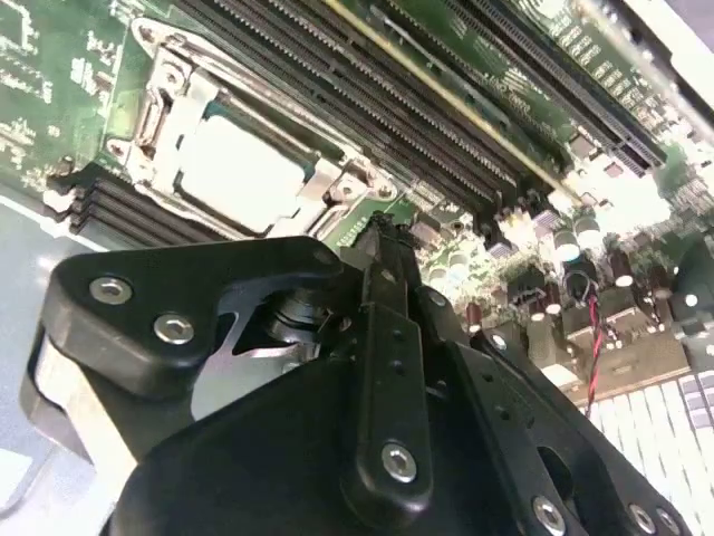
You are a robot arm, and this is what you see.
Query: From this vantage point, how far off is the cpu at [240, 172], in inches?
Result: 6.5in.
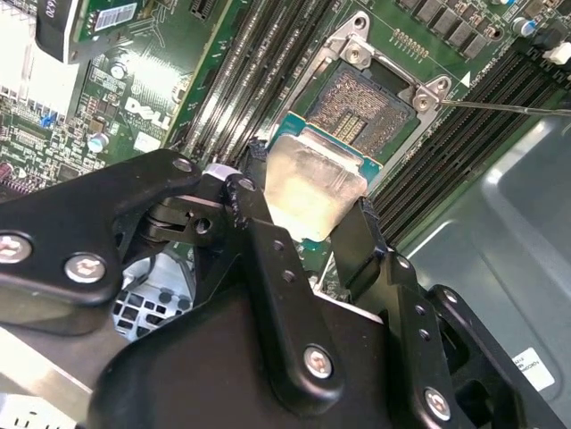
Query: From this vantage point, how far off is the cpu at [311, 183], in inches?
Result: 5.6in.
